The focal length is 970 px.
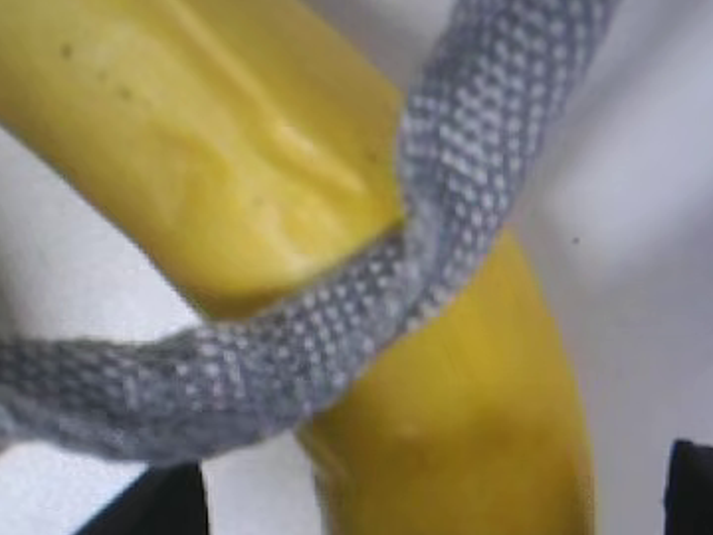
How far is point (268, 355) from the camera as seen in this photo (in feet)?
0.35

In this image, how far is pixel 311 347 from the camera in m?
0.10

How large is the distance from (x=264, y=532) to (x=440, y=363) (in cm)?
5.7

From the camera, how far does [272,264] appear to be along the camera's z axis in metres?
0.11

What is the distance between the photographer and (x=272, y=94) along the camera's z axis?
0.11m

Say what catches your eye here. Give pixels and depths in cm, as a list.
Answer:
- grey bag handle [260, 349]: 10.6 cm

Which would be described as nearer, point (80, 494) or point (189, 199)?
point (189, 199)

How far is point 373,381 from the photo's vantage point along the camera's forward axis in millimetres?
108

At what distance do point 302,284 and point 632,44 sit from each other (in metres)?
0.06

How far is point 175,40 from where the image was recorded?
109 mm

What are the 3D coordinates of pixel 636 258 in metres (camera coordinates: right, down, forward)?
(0.041, -0.001, 0.140)

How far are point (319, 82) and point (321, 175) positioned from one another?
0.41 inches

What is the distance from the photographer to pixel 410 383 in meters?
0.11

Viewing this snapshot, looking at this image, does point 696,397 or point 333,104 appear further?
point 696,397

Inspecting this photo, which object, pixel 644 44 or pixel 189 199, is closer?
pixel 189 199

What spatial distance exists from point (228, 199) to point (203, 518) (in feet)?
0.12

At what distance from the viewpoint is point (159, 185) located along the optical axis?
113 millimetres

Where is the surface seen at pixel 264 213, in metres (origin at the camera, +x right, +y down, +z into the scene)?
(-0.010, -0.006, 0.109)
